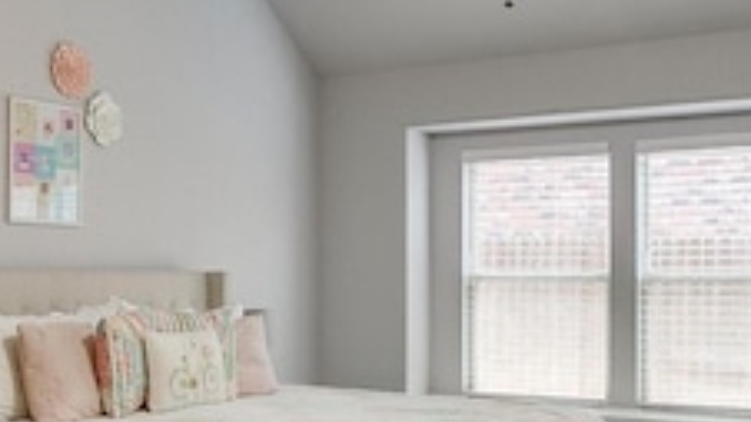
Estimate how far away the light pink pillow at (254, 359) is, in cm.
462.9
